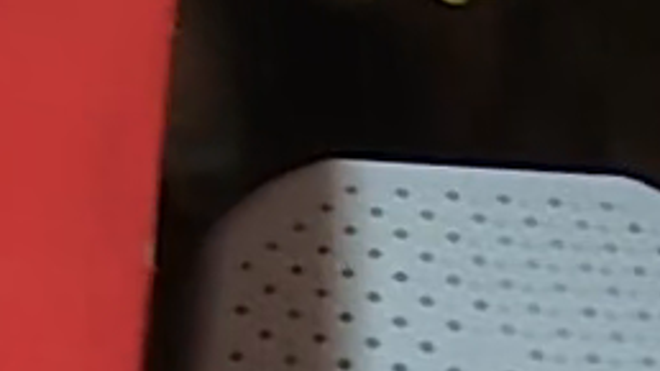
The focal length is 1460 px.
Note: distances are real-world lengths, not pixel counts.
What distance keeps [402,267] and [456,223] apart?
0.045 m

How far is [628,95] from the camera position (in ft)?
5.880

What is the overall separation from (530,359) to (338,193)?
0.490 ft

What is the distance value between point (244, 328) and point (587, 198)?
223 mm

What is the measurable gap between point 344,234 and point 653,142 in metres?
1.025

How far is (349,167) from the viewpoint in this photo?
88.4cm

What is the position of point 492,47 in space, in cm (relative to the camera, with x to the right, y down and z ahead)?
(19.2, -16.5, 176.3)

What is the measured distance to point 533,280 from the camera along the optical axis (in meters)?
0.848

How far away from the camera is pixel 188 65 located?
3.521 feet

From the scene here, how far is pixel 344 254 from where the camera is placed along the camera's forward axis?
2.786 feet

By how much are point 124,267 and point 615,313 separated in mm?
344

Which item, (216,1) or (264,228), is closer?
(264,228)

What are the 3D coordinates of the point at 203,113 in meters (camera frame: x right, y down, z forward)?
(-0.096, -0.054, 1.107)

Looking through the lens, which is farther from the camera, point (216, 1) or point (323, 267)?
point (216, 1)

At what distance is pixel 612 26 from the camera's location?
177.2 centimetres

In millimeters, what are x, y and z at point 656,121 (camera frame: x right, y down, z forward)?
(392, -77, 1805)

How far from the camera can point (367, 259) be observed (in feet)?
2.778

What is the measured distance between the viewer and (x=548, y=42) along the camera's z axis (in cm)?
177.3

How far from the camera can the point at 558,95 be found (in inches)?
70.57

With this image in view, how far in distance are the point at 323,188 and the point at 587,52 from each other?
0.971 metres
